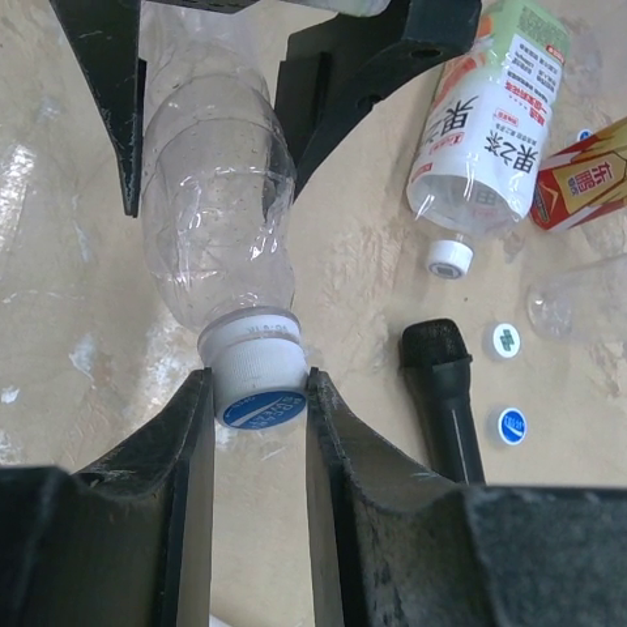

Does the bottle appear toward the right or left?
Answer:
right
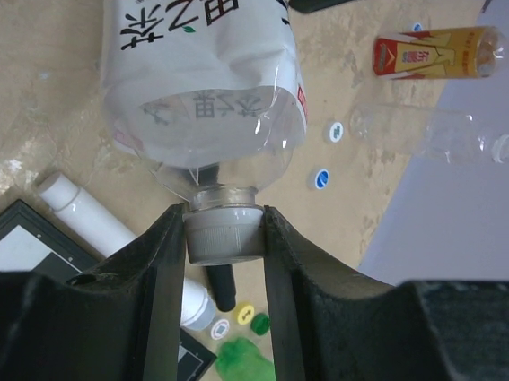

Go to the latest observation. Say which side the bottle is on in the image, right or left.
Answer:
right
